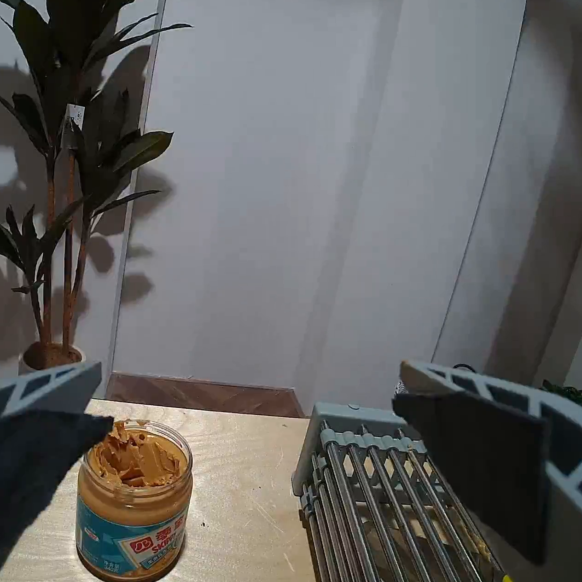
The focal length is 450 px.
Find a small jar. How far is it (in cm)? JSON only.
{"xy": [131, 529], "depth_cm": 25.4}
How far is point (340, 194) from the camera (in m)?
1.79
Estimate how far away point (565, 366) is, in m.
1.99
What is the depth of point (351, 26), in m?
1.63
